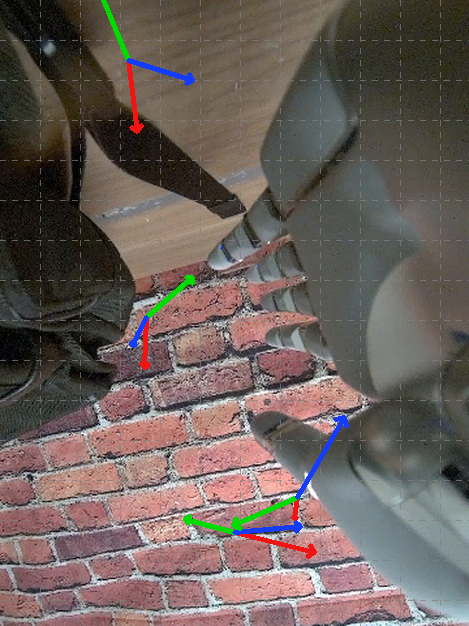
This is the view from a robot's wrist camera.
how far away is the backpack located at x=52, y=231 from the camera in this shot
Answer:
0.109 metres
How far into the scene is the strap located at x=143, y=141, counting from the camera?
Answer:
0.166 metres
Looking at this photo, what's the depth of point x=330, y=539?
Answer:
0.476 metres
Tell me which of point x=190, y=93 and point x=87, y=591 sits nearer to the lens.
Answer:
point x=190, y=93
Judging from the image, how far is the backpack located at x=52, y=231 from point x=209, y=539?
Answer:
0.626 metres
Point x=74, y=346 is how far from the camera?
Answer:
0.208 metres
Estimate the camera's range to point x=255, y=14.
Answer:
0.126 metres
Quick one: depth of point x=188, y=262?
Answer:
0.502 metres
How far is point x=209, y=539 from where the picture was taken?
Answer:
0.522 metres
